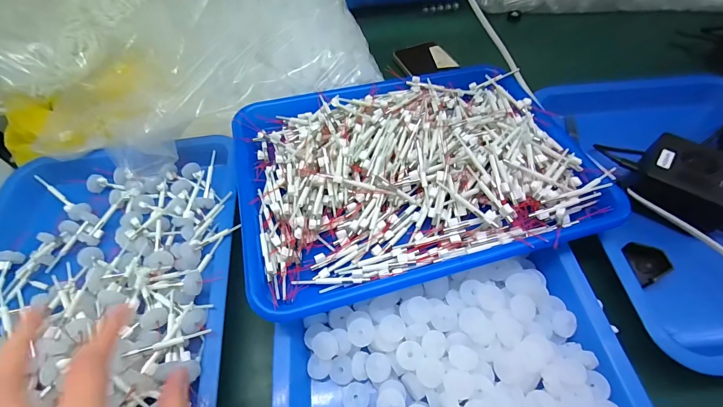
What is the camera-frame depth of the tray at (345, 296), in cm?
34.6
